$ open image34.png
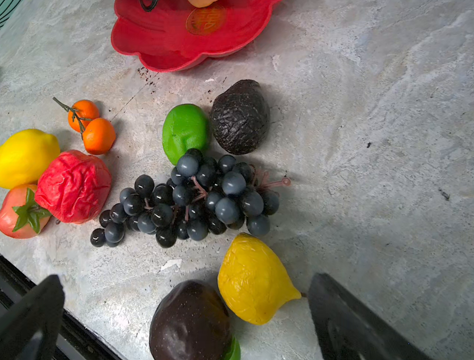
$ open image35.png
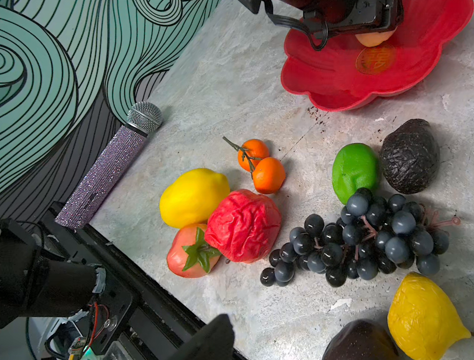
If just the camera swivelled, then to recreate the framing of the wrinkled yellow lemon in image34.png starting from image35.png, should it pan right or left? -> Right
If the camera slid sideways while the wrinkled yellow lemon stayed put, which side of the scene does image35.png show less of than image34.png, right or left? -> Right
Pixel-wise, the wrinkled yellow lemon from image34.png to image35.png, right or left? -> Right
